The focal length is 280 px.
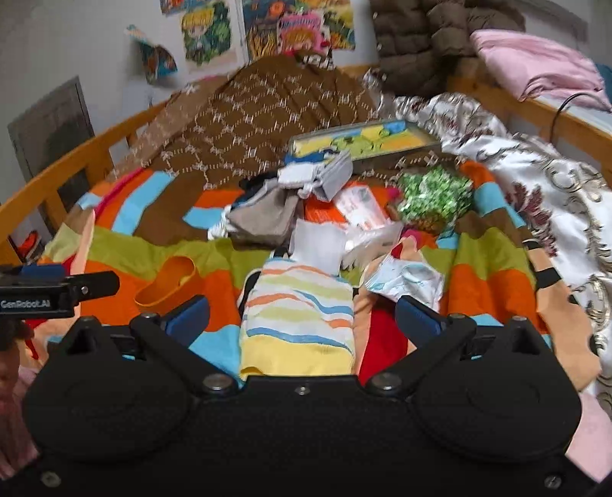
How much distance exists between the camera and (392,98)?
101.3 centimetres

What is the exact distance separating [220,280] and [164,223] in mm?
194

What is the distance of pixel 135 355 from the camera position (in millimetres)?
78

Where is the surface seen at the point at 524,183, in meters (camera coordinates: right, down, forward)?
(0.394, -0.096, 0.397)

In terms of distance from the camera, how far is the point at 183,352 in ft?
0.221

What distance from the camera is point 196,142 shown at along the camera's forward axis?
740mm

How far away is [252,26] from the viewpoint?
1134mm

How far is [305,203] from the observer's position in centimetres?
48.1

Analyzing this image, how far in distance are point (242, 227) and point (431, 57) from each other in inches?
33.33

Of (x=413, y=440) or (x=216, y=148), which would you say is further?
(x=216, y=148)

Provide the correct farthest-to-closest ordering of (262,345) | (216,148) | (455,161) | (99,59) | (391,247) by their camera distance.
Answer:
1. (99,59)
2. (216,148)
3. (455,161)
4. (391,247)
5. (262,345)

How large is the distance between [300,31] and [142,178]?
114.5 cm

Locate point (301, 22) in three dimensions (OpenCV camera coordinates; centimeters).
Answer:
(-1.9, -107.5, 113.4)

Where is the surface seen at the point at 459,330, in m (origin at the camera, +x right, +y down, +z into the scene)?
(0.049, 0.030, 0.078)

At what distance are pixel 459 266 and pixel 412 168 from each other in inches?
11.27

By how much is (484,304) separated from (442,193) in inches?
9.36

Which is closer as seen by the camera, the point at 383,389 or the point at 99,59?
the point at 383,389

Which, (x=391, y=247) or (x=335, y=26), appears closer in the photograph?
(x=391, y=247)

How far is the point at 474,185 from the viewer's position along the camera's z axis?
0.437m

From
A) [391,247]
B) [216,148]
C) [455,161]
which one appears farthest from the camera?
[216,148]

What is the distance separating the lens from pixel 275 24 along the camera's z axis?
1134mm

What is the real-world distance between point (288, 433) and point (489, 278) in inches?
13.86

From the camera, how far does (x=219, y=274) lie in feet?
1.236
